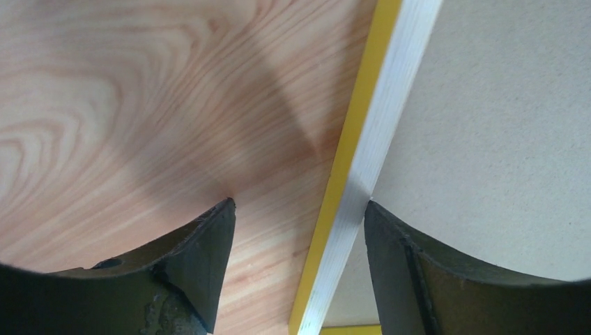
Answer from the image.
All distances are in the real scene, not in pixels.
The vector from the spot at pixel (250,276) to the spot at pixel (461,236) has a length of 5.2 inches.
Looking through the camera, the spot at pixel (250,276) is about 7.3 inches away.
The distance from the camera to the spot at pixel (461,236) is 7.3 inches.
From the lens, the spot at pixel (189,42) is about 4.4 inches away.
